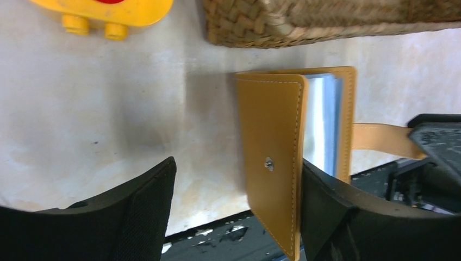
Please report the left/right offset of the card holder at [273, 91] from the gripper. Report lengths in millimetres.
21 millimetres to the right
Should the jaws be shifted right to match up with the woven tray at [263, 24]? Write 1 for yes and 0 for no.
1
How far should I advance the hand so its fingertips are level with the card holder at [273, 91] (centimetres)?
approximately 2 centimetres
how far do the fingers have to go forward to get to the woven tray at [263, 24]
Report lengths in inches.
approximately 1 inch
